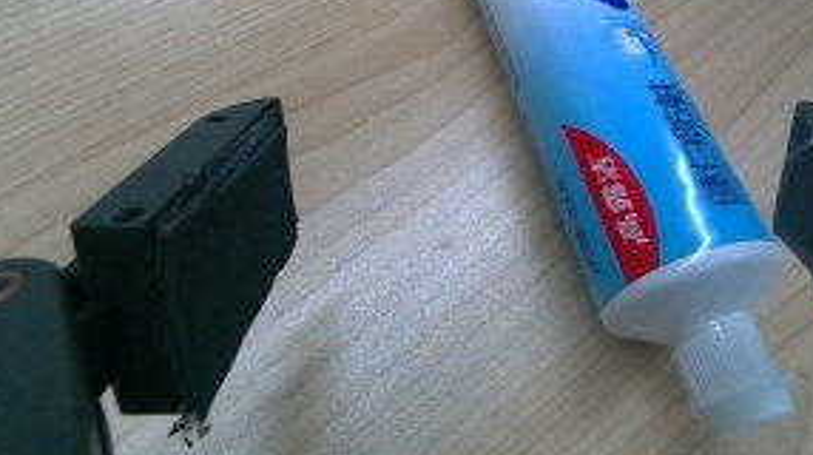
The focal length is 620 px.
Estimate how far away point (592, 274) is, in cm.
12.5
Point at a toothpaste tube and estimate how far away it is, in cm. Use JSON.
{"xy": [675, 248], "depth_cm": 11.2}
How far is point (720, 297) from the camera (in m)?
0.113
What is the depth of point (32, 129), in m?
0.143
